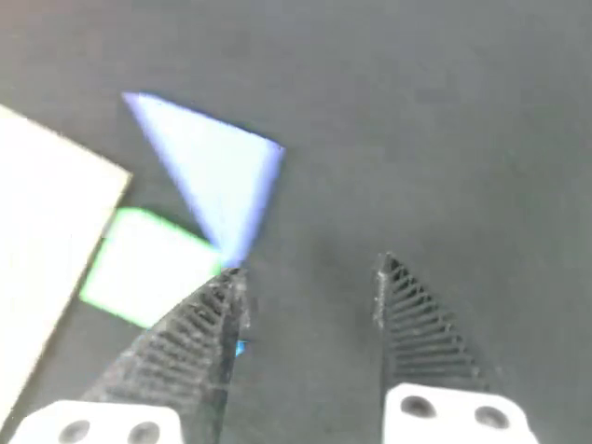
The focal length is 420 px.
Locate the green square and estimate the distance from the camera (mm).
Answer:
(144, 266), 146 mm

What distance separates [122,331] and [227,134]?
0.082 m

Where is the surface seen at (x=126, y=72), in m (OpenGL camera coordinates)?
(-0.057, 0.051, -0.142)

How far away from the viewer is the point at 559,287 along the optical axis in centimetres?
18.2

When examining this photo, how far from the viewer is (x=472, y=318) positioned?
7.00 inches

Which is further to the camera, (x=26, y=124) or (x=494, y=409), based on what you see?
(x=26, y=124)

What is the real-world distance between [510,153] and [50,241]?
17.5 centimetres

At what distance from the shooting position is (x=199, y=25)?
143 mm

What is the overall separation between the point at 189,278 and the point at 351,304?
64 mm

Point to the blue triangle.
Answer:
(213, 167)

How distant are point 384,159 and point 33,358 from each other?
0.149 meters

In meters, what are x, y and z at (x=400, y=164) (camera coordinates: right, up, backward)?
(0.040, 0.022, -0.162)

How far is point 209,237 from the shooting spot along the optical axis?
0.512 ft

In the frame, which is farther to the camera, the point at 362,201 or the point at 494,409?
the point at 362,201

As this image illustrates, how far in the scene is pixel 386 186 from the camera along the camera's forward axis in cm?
16.3

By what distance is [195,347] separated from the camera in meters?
0.091

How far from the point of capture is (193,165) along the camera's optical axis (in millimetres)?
150

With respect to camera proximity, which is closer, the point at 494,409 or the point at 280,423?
the point at 494,409

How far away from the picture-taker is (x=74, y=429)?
0.233ft
